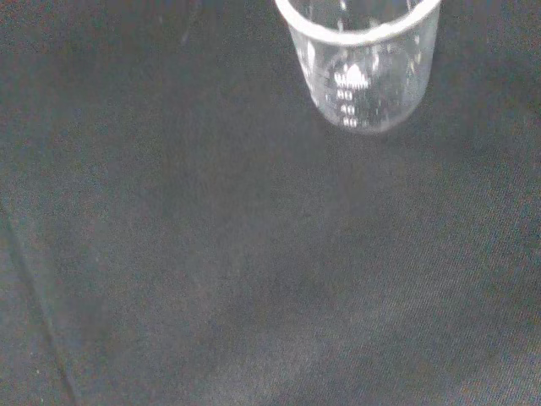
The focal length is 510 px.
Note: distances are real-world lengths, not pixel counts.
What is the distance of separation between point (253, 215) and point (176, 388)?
0.081m

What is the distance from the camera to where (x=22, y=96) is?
0.279 metres

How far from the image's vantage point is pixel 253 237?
0.231 metres

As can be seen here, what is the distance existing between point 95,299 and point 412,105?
0.167 metres

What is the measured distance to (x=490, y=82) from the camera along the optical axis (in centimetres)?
22.5

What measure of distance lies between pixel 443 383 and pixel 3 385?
7.61 inches

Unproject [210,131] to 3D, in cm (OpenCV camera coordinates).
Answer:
(-3.0, -3.5, 25.0)

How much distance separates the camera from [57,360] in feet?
0.775

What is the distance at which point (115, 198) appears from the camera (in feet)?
0.823

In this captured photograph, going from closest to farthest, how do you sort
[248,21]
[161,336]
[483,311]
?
[483,311], [161,336], [248,21]

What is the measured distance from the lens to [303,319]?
0.707ft

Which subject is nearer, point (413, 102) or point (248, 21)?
point (413, 102)

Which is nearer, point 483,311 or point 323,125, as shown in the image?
point 483,311

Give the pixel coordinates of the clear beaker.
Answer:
(364, 60)

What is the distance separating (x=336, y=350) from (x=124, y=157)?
0.137 metres

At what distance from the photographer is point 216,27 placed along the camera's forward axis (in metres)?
0.264

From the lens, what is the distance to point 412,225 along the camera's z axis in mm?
216

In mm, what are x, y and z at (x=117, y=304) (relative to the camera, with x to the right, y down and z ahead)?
(-71, 46, 237)
